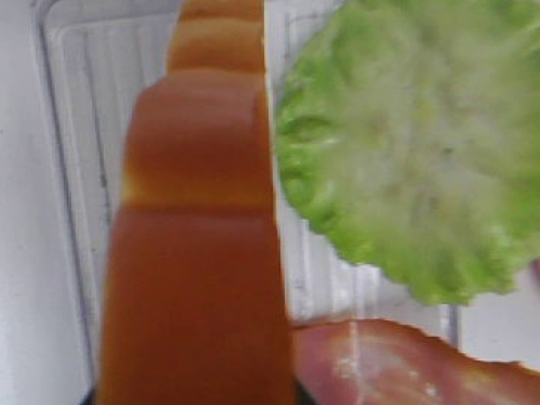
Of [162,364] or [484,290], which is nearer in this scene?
[162,364]

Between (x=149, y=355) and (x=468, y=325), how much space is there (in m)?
0.288

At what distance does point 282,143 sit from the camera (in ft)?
0.932

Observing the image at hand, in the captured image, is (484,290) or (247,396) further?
(484,290)

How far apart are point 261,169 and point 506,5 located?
170mm

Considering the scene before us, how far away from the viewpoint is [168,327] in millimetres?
68

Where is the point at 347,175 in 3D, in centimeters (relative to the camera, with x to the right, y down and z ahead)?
(2.9, -1.0, 28.5)

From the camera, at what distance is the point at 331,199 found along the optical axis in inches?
11.33

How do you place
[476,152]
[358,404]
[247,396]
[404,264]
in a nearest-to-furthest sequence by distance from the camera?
1. [247,396]
2. [476,152]
3. [404,264]
4. [358,404]

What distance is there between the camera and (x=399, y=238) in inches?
10.98

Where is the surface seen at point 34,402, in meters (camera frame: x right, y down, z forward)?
(-0.092, 0.079, 0.279)

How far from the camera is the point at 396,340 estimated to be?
0.300 m

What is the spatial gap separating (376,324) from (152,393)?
24.8 cm

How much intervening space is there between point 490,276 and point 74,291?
150 millimetres

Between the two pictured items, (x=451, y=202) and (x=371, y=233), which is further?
(x=371, y=233)

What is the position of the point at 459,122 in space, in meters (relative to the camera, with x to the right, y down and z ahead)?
(0.061, -0.026, 0.248)

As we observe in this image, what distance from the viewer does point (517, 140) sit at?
0.236m

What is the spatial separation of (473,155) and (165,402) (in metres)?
0.199

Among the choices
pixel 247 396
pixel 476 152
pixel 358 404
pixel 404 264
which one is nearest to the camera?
pixel 247 396

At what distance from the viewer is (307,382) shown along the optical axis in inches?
12.11

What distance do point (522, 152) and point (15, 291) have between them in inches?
7.19

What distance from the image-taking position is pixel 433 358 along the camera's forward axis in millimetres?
282

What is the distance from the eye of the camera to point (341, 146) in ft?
0.928
